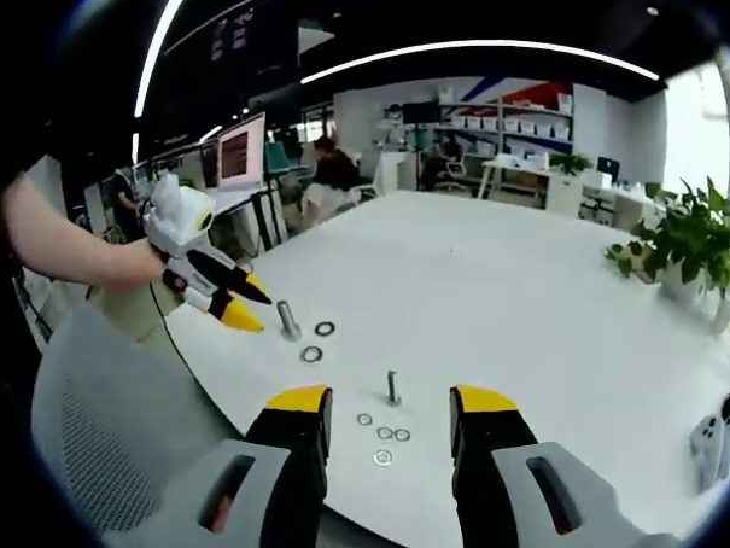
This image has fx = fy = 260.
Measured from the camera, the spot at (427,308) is 445 millimeters away.
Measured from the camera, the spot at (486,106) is 3930 millimeters away.
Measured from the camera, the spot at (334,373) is 341 millimeters away.
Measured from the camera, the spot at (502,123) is 3852 millimeters away.
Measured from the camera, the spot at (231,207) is 656 millimeters away.
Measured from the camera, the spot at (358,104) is 5203 millimeters away.
